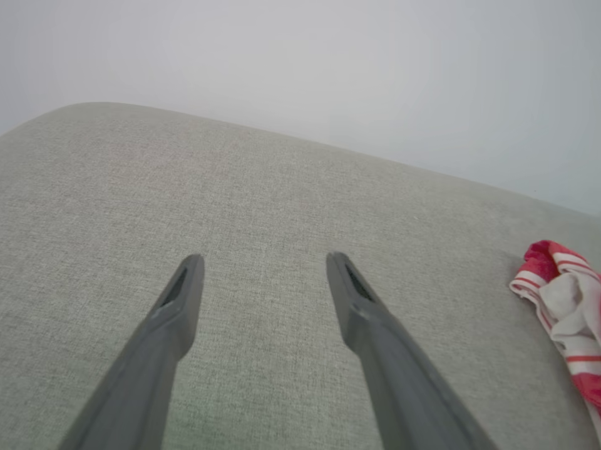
Query: What's the camera's distance to the pale wall at (268, 62)?
Result: The pale wall at (268, 62) sits about 49.0 centimetres away.
Query: What's the camera's distance to the surface at (186, 242)?
Result: Approximately 21.1 centimetres.
Query: Tell me the distance from the camera to the surface at (109, 319).
Result: Its depth is about 16.1 centimetres.
Query: is the surface at (215, 205) closer than 16 centimetres to the camera
(Y/N)
Result: N
Query: Distance between the pale wall at (268, 62) and the surface at (230, 198) please
Result: roughly 33.5 centimetres
Query: The surface at (47, 126) and the surface at (256, 389): which of them is farther from the lens?
Result: The surface at (47, 126) is the farther one.
Query: How far from the surface at (186, 242) is the surface at (47, 126)?
Result: I get 25.4 centimetres.
Query: Is the surface at (76, 309) nearer than 7.7 centimetres to the camera or not? (Y/N)
Result: N
